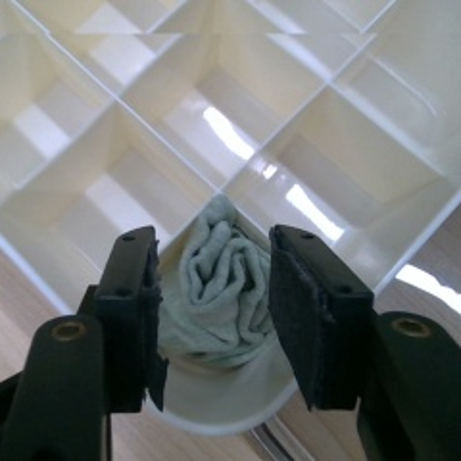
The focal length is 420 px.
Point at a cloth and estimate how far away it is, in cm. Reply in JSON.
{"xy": [216, 329], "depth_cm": 14.9}
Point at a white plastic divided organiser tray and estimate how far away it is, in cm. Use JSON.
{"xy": [323, 141], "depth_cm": 19.7}
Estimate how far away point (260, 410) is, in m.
0.119
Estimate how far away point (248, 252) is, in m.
0.153
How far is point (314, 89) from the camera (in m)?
0.174
